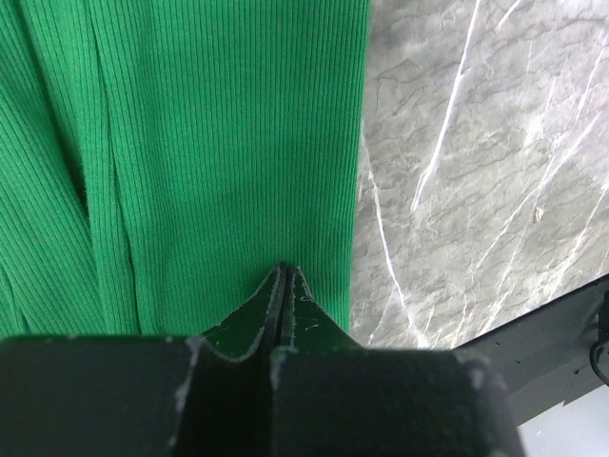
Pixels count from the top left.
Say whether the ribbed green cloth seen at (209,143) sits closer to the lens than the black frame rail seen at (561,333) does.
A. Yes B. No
A
